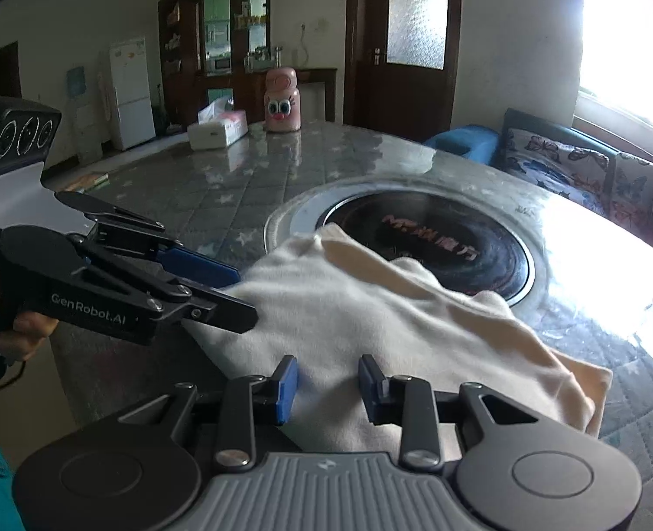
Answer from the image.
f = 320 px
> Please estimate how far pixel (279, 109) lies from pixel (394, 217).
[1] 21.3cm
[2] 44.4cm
2
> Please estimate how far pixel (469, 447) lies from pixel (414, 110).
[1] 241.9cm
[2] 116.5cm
1
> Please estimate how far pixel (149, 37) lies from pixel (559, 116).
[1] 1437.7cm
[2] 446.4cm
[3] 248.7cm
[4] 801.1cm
2
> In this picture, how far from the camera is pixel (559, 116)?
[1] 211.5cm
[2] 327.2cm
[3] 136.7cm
3
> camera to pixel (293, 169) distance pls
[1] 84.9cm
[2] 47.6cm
2
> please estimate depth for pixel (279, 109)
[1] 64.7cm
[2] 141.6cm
1
